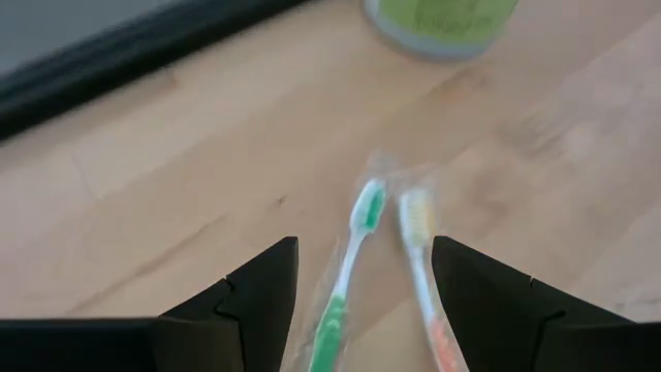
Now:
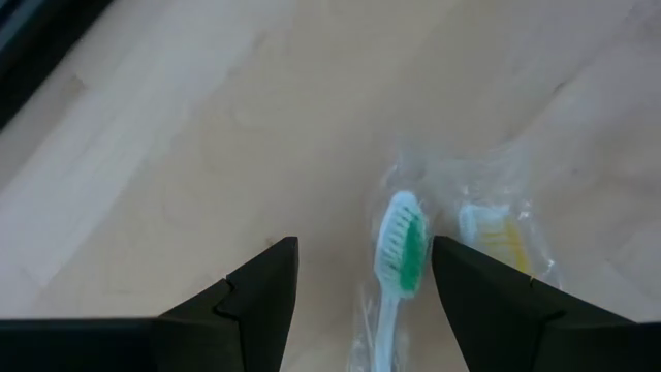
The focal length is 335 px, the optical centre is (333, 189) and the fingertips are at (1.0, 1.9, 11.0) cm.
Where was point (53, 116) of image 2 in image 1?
[147, 96]
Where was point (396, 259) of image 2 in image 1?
[362, 212]
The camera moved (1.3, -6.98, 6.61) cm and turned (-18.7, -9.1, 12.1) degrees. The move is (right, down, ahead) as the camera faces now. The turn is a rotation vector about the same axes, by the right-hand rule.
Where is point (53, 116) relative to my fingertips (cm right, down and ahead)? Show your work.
Same point in image 1: (147, 96)
Lens distortion: small
Corrected for the turn = (147, 96) rotated by (18.7, 9.1, -12.1) degrees = (165, 17)
Shift in x = 165 - 53 = 112 px
Pixels from centre = 165 - 333 = -168 px
Depth = (focal length * move right - pixels from centre * move ahead) / shift = (335 * 1.3 - (-168) * 6.61) / 112 = (435.5 - (-1110.48)) / 112 = 1545.98 / 112 = 13.8 cm
Right of the camera: about -11.7 cm
Down from the camera: about -3.0 cm
Offset = (right, down, depth) - fingertips = (-11.7, -3.0, 13.8) - (1.0, 1.9, 11.0) = (-12.7, -4.9, 2.8) cm
Between the fingers? no
